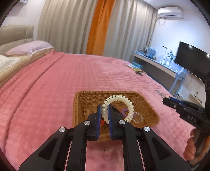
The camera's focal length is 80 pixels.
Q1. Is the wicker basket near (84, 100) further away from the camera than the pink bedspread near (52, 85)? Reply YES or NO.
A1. NO

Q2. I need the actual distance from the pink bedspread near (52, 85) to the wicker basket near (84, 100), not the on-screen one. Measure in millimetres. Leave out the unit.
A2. 230

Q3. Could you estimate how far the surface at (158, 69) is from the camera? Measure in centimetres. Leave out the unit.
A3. 168.3

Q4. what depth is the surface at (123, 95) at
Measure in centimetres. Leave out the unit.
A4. 34.2

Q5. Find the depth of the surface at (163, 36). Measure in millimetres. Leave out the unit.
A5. 1427

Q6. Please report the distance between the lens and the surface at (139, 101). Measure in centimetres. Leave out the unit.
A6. 33.8

